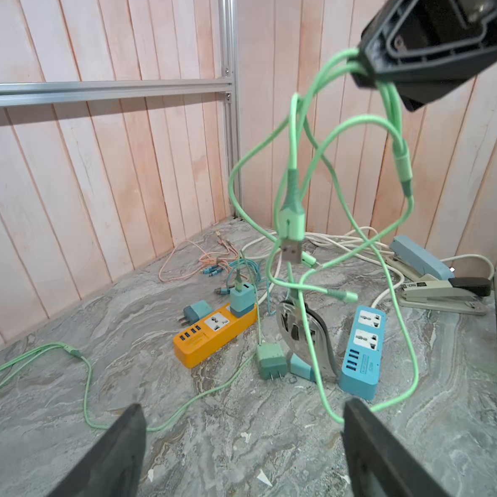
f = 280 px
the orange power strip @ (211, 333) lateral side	left
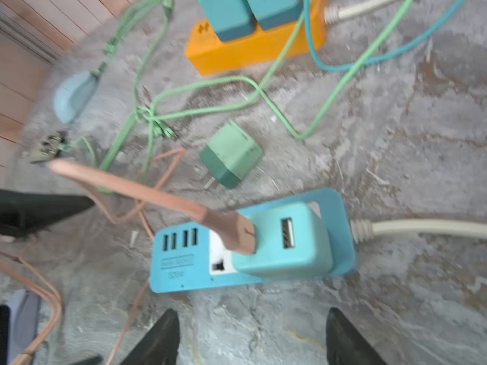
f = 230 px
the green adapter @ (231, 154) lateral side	left
